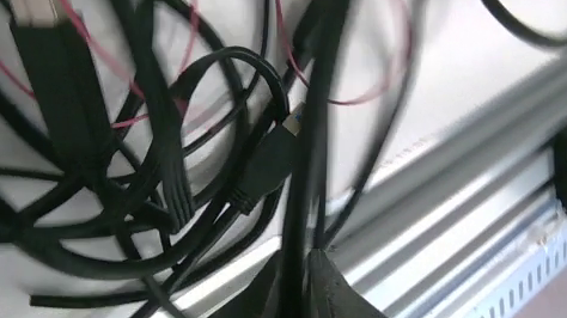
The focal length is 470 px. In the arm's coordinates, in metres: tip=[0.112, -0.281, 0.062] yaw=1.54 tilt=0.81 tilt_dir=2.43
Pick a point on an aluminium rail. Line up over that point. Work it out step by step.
Aluminium rail: at (541, 141)
Where the gripper would land: (221, 226)
Error right in the picture ≈ 0.231 m
Error up in the picture ≈ 0.018 m
Picture right, in the arm's axes = (cos(yaw), sin(yaw)) = (cos(1.54), sin(1.54)) = (0.031, 1.000)
Picture up, in the arm's axes = (-sin(yaw), cos(yaw)) = (-1.000, 0.031)
Move = error right × picture right + error up × picture up = 0.231 × (0.031, 1.000) + 0.018 × (-1.000, 0.031) = (-0.011, 0.232) m
Target = tip + move = (0.112, -0.281) + (-0.011, 0.232) = (0.101, -0.049) m
Length of the move = √((-0.011)² + 0.232²) = 0.232 m
Lined up already (within 0.02 m)? 0.232 ≥ 0.02, so no
